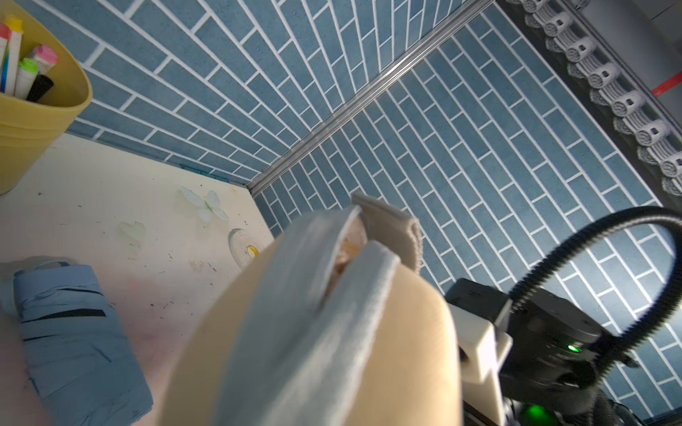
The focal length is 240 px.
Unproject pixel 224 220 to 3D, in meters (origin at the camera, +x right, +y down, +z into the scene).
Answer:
(-0.250, -0.015, 0.548)

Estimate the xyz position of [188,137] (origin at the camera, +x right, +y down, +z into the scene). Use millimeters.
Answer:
(-299, -175, 492)

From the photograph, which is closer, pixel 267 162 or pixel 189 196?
pixel 189 196

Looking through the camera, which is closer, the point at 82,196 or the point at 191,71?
the point at 82,196

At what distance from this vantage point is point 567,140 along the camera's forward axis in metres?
0.585

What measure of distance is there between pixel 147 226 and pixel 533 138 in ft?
2.805

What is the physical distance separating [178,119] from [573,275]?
933 millimetres

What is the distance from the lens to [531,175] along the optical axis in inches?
23.79

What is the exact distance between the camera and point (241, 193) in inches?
26.87

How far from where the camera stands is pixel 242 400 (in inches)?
2.42

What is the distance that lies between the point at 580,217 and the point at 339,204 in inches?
23.68

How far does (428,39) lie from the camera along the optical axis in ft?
2.148

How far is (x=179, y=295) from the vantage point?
13.97 inches

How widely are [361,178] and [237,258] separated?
1.348 feet

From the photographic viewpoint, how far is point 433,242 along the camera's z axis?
665 mm

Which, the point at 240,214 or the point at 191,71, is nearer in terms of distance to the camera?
the point at 191,71

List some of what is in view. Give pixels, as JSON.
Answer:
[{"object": "yellow pen cup", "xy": [33, 125]}]

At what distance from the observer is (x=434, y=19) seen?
622 millimetres
